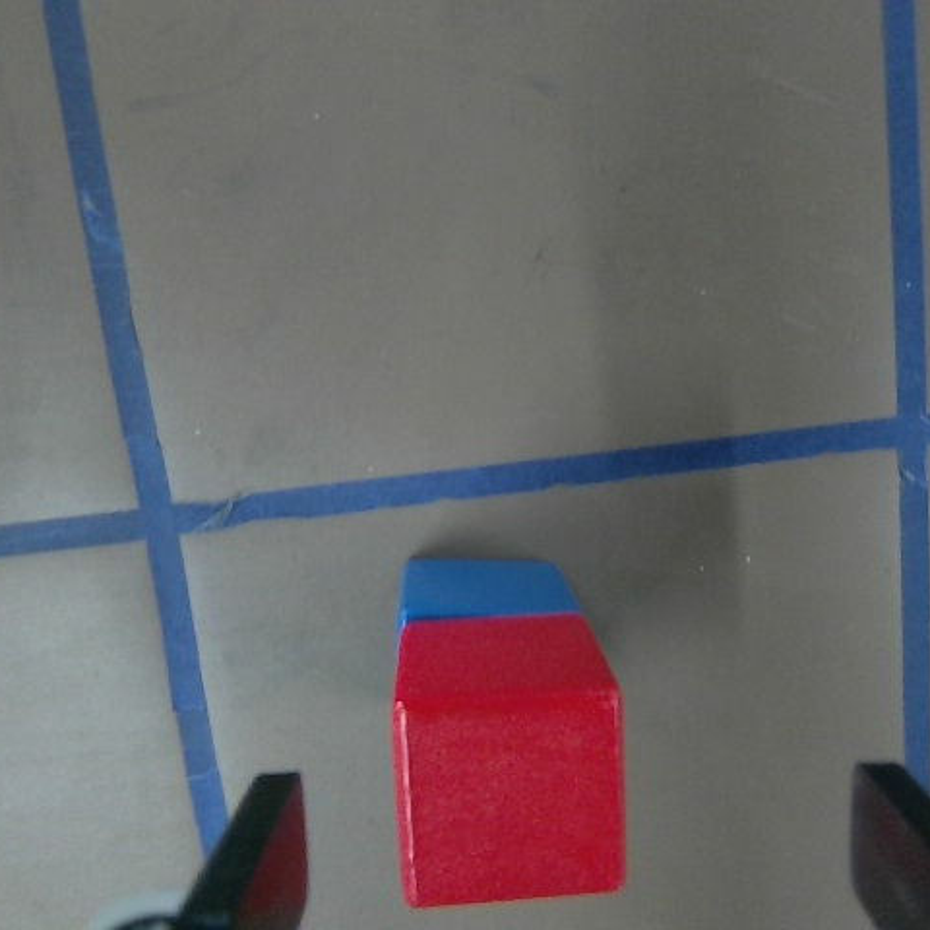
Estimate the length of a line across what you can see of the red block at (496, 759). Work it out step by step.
Actual size: about 4.9 cm
Endpoints: (396, 764), (621, 754)
Size in pixels = sqrt((621 - 396)^2 + (764 - 754)^2) = 225 px
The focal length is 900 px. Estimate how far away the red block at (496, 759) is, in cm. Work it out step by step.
Distance from the camera = focal length * actual size / size in pixels = 900 * 4.9 / 225 = 19.6 cm
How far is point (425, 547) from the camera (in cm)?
28.0
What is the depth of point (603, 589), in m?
0.287
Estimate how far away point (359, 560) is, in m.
0.279
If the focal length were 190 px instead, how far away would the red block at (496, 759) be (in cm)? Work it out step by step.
Distance from the camera = focal length * actual size / size in pixels = 190 * 4.9 / 225 = 4.1 cm
